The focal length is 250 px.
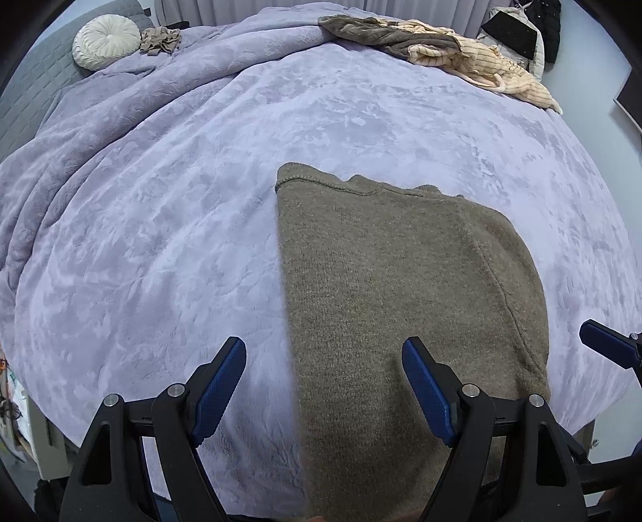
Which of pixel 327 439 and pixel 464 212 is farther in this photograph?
pixel 464 212

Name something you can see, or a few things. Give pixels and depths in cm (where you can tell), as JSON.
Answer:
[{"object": "small beige cloth", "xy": [160, 40]}, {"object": "lilac blanket", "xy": [160, 241], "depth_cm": 21.6}, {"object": "olive-brown knitted garment", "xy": [401, 289], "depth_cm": 16.1}, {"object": "round white cushion", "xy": [106, 40]}]

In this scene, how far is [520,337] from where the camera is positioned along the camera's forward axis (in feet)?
0.455

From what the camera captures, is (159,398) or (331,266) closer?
(159,398)

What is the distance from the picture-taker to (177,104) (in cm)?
30.5

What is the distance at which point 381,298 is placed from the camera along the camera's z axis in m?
0.156

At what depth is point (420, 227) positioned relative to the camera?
7.59 inches

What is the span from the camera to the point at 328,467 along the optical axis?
108mm

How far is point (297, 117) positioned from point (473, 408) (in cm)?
36.9

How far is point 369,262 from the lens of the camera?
171mm

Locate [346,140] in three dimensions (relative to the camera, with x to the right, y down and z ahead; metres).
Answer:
(0.030, -0.171, 0.283)

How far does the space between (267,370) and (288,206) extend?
0.420ft

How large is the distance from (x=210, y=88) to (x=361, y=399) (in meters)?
0.534

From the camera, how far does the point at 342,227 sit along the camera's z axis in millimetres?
186

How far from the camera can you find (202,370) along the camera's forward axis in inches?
3.35

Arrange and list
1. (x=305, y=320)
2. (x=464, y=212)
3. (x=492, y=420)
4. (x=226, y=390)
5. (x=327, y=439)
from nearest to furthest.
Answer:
(x=492, y=420) < (x=226, y=390) < (x=327, y=439) < (x=305, y=320) < (x=464, y=212)

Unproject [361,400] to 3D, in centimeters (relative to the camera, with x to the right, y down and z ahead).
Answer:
(2.1, 7.0, 12.5)

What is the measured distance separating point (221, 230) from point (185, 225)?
4.6 cm
